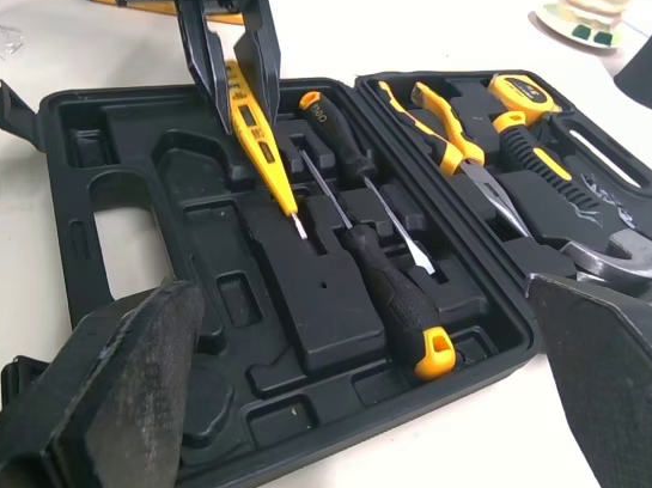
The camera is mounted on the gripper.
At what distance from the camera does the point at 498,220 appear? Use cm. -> 26.9 cm
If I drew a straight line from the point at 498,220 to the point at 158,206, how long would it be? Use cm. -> 18.5 cm
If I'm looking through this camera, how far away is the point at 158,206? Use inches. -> 8.7 in
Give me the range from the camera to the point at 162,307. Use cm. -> 7.9 cm
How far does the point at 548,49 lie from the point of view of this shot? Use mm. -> 525 mm
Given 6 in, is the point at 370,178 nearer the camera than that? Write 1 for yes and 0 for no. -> 0
